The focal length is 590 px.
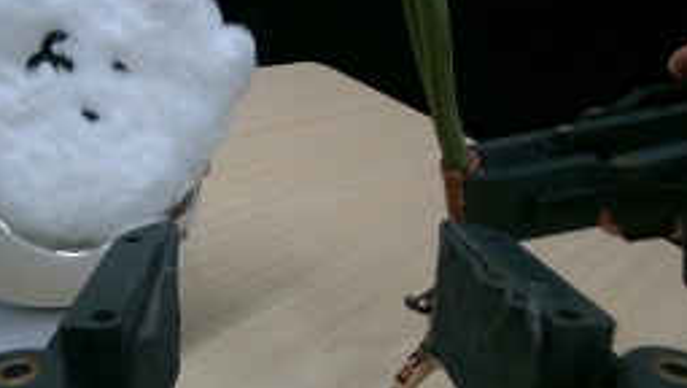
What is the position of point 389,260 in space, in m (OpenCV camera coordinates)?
(0.029, 0.045, 0.399)

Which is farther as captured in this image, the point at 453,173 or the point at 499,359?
the point at 453,173

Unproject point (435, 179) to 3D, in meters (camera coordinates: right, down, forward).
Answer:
(0.078, -0.012, 0.528)

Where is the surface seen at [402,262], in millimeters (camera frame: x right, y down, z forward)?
(38, 47, 402)

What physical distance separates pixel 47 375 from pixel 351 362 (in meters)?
0.258

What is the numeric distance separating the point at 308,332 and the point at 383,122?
332 millimetres

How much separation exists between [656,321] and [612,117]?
9.90 inches

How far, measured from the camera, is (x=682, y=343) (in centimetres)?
41.3

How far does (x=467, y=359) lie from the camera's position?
92mm

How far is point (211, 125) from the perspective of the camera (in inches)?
10.13

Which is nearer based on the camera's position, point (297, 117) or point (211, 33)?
point (211, 33)

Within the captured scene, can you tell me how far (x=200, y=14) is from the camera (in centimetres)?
26.0

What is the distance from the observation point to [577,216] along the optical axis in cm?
19.0

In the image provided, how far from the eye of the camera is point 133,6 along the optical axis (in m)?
0.252

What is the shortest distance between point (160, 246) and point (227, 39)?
0.637ft

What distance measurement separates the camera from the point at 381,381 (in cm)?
30.2

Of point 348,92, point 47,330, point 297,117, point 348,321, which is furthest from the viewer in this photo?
point 348,92

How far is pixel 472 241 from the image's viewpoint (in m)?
0.097

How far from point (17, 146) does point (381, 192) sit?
30.7 centimetres

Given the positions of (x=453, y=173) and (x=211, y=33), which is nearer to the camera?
(x=453, y=173)

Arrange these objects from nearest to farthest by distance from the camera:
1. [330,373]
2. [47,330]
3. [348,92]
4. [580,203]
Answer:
[580,203] < [47,330] < [330,373] < [348,92]

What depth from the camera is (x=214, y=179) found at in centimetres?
42.8

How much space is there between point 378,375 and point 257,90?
1.235 ft
